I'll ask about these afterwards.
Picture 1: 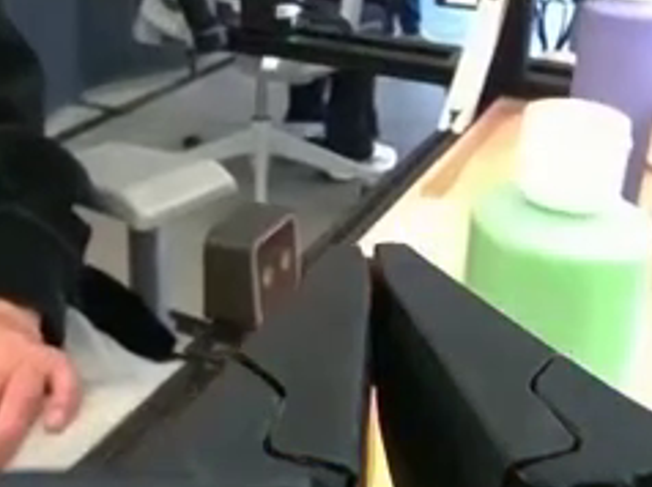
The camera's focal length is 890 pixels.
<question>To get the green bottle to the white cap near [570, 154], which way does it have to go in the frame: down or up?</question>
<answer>up</answer>
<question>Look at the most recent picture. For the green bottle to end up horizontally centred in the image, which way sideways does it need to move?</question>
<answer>left</answer>
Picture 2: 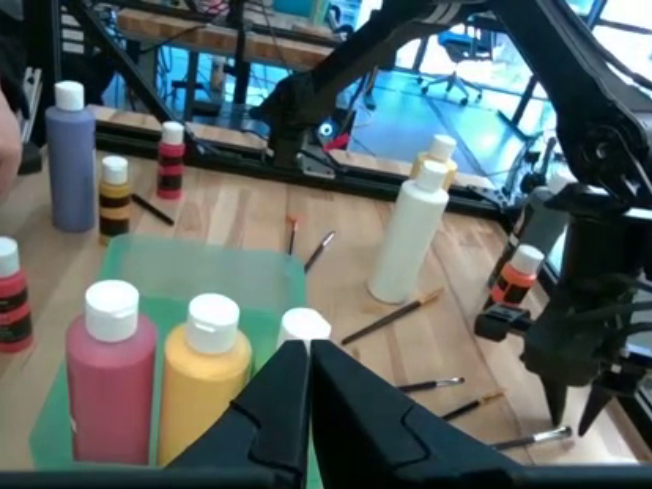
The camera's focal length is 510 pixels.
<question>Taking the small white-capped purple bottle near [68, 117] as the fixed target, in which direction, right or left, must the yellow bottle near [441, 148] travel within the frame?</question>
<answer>left</answer>
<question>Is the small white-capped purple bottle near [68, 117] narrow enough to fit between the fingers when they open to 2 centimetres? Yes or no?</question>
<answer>No.</answer>
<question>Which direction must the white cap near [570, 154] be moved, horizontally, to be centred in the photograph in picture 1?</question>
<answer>left</answer>
